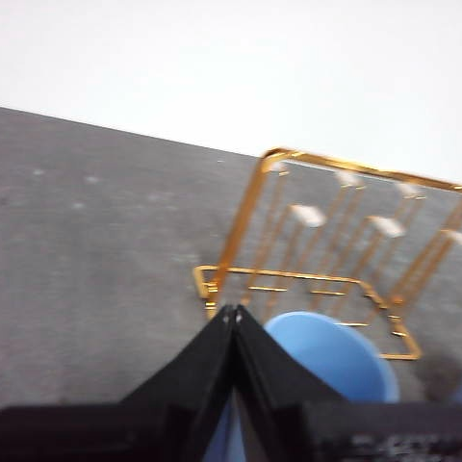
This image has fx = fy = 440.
1. How far in front of the end effector tip, along its axis, is the rack @ (244, 217)? Tell me briefly.
Still 0.252 m.
2. To center the gripper on the rack @ (244, 217), go left or right? Tell me briefly.
Easy: right.
